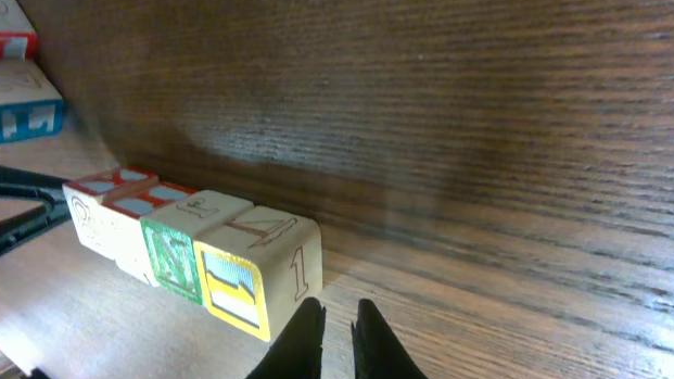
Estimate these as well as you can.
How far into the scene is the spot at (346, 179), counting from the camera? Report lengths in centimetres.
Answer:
11.1 centimetres.
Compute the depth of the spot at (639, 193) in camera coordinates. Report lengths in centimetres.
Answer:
7.3 centimetres.
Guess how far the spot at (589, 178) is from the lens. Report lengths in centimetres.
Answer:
7.7 centimetres.
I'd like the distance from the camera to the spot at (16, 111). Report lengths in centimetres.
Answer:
17.6 centimetres.
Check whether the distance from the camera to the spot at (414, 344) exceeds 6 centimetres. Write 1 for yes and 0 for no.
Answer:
1
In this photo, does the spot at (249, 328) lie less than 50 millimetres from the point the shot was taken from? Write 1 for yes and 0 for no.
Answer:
0
